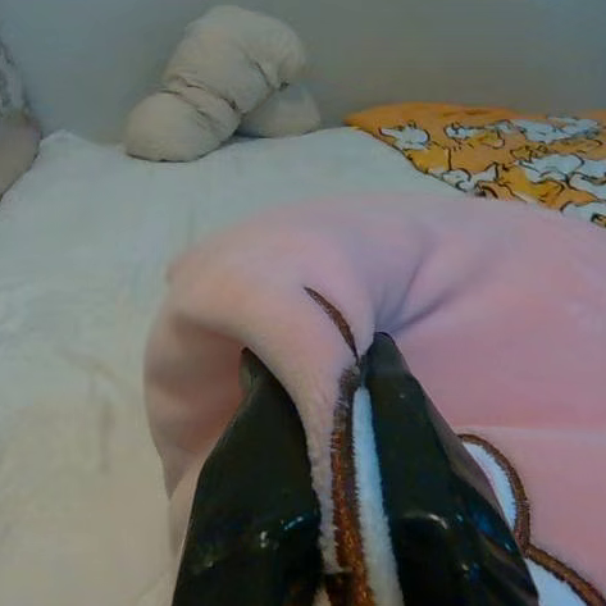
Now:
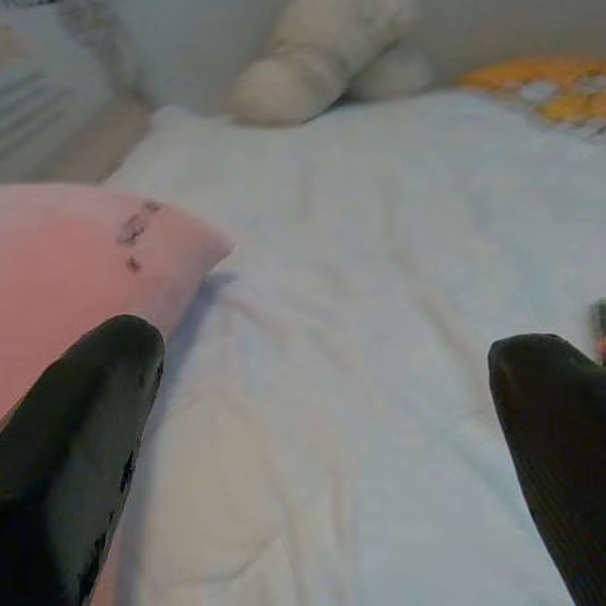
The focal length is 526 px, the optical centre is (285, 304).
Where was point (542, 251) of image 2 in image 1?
hidden
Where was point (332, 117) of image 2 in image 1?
[223, 153]
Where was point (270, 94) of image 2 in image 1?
[161, 130]
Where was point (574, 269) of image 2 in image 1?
hidden
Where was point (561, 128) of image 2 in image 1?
[425, 180]
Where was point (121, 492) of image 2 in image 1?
on the gripper
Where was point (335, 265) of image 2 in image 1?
hidden
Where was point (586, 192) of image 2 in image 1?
hidden
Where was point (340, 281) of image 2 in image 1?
hidden
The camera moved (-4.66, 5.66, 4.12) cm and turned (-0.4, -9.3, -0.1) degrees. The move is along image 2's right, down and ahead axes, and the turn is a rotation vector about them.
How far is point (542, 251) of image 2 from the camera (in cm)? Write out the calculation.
Same point in image 1: hidden, so can't triangulate
Depth: about 52.1 cm
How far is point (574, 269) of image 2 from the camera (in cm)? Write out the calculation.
Same point in image 1: hidden, so can't triangulate
Depth: about 48.7 cm
